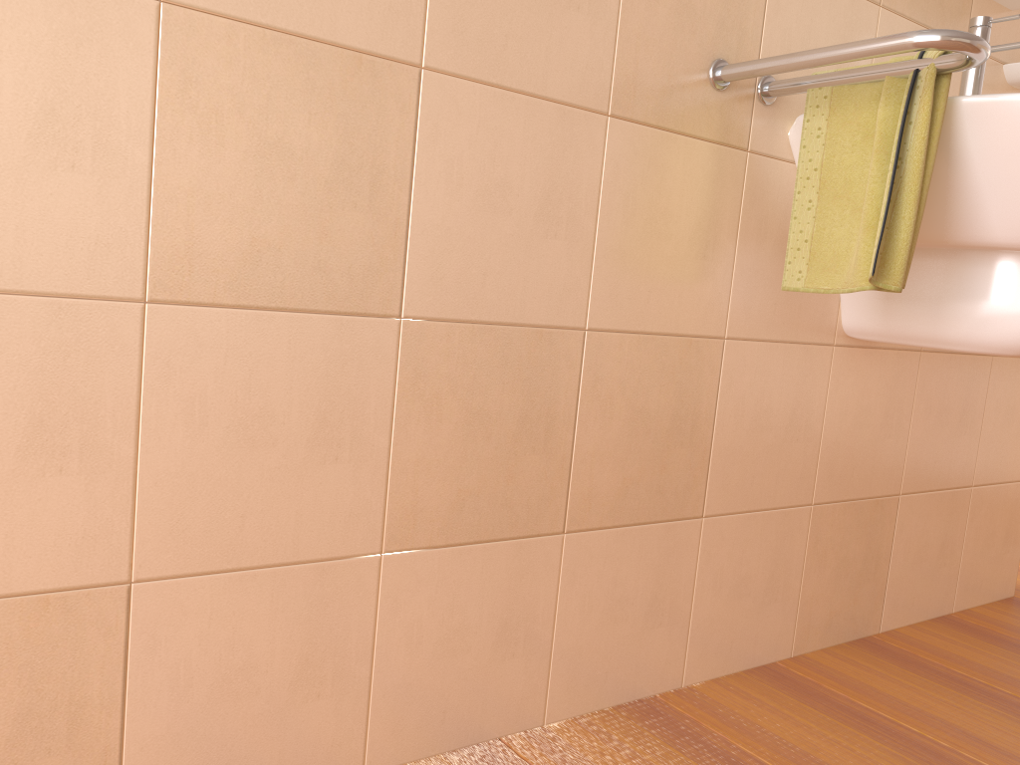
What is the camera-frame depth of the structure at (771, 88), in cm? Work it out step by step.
Opposite edges: (714, 85), (989, 44)
Actual size across the line of sight ≈ 34.5 cm
Size in pixels = √((989 - 714)² + (85 - 44)²) = 278 px
Focal length ≈ 880 px
Distance = focal length · actual size / size in pixels = 880 · 34.5 / 278 = 109.2 cm
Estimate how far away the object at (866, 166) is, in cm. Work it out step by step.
Opposite edges: (878, 80), (843, 293)
Actual size across the line of sight ≈ 27.8 cm
Size in pixels = √((878 - 843)² + (293 - 80)²) = 216 px
Distance = focal length · actual size / size in pixels = 880 · 27.8 / 216 = 113.3 cm
